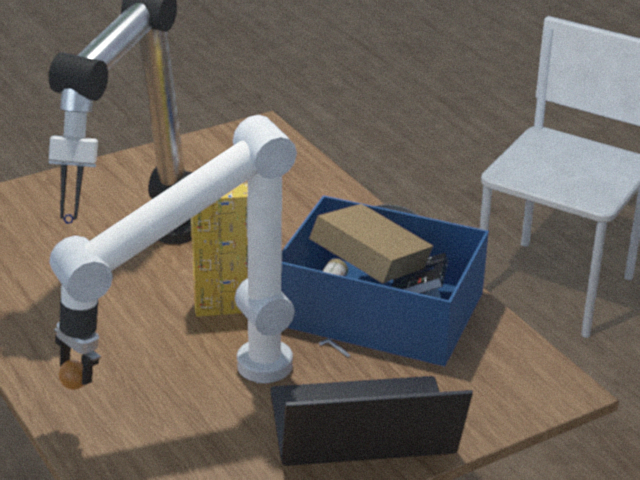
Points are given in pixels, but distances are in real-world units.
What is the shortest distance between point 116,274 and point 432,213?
2.006 meters

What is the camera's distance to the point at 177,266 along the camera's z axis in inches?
134.29

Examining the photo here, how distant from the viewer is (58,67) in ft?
9.675

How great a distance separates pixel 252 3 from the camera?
668.9 centimetres

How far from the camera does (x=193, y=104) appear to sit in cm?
584.1

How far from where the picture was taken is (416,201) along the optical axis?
5240 mm

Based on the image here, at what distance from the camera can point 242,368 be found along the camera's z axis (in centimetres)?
305.1

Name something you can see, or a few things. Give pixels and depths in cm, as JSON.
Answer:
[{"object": "laptop", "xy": [367, 420], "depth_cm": 273.1}]

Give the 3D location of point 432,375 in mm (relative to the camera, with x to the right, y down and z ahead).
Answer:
(240, 289, 3080)

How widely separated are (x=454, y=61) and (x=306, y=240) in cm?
307.2

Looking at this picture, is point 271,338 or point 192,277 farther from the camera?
point 192,277

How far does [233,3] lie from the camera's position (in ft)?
21.935

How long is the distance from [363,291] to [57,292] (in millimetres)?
734

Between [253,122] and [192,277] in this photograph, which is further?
[192,277]

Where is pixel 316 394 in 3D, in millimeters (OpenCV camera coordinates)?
(-7, 322, 3001)

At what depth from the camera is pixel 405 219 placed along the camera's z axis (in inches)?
130.33

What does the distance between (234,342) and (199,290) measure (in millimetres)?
144

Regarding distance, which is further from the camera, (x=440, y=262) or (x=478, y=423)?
(x=440, y=262)
